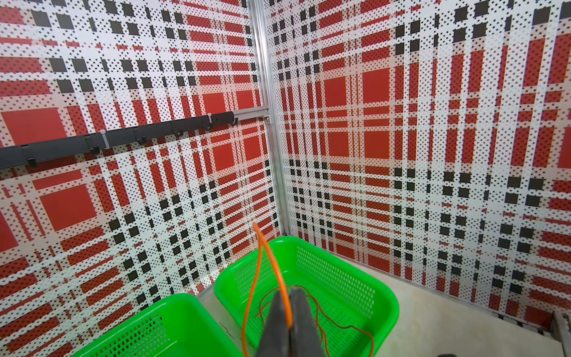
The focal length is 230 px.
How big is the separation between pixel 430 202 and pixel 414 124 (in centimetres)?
18.8

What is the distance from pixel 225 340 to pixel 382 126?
569mm

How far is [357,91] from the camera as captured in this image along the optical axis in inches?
23.70

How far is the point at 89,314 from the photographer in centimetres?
51.4

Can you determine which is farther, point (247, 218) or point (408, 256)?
point (247, 218)

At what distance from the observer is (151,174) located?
0.56m

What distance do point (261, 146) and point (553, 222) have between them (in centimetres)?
74.3

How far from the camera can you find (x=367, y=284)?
0.50 metres

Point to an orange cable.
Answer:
[261,250]

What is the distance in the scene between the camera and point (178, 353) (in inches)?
19.88

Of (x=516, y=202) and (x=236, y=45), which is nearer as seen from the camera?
(x=516, y=202)

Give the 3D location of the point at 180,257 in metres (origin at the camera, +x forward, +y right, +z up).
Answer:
(0.659, -0.300, -0.213)

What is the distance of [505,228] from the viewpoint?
49.1 cm

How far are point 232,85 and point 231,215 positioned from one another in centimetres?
39.3

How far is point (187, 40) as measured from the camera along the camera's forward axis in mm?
574

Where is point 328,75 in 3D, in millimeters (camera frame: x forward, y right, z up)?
(641, 122, 276)

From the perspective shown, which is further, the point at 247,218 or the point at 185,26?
the point at 247,218

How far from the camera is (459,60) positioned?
0.45 meters
